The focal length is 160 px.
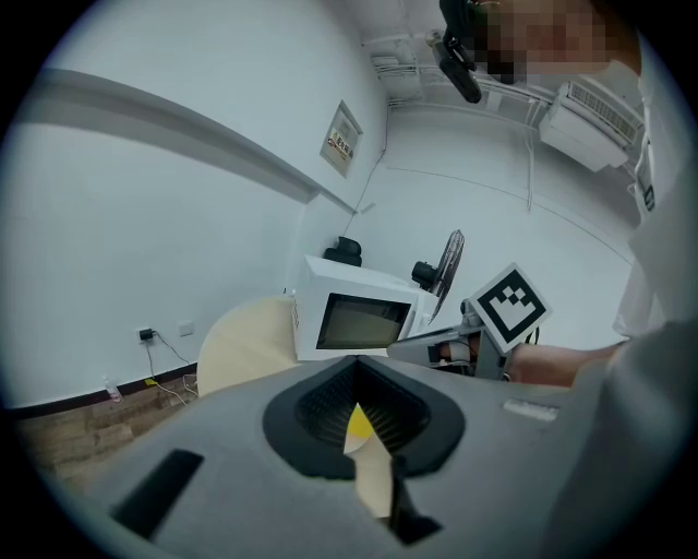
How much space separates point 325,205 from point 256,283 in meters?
0.885

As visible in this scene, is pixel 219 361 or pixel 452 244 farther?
pixel 452 244

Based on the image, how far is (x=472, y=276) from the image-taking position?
4.546ft

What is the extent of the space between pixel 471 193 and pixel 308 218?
1644 millimetres

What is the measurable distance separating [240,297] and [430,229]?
1.796m

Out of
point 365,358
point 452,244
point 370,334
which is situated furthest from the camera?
point 452,244

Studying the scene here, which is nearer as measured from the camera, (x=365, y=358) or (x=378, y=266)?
(x=365, y=358)

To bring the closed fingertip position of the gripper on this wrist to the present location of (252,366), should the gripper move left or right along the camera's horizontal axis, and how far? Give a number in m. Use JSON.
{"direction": "left", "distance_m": 0.255}

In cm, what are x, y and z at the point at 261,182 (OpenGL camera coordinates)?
(-59.8, 61.4, -91.7)

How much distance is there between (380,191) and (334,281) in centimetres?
175.4

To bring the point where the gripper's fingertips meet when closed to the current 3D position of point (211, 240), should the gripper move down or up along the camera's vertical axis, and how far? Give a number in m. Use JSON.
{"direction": "up", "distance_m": 0.258}

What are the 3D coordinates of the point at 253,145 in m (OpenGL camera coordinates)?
(-0.534, 0.707, -0.672)

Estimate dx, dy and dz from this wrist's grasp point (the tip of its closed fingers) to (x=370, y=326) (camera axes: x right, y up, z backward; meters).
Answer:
(0.045, -0.094, -0.355)

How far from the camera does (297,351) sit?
406 mm

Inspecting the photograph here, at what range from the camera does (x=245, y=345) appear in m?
0.400

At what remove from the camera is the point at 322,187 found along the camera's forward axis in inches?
48.21

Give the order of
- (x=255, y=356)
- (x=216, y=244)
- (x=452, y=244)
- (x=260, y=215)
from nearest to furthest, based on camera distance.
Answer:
(x=255, y=356) < (x=216, y=244) < (x=260, y=215) < (x=452, y=244)

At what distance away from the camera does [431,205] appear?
1550mm

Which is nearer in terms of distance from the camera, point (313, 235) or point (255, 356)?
point (255, 356)

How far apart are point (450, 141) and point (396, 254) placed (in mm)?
1515

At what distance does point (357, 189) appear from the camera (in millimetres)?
1666

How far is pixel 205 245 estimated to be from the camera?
74.4cm

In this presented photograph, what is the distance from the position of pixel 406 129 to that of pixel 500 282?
7.979 ft

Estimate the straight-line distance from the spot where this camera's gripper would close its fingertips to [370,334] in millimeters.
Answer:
387

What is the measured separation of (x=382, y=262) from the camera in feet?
5.809

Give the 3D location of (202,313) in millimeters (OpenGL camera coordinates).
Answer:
(-946, -238, -815)

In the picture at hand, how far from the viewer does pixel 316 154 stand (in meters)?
1.030
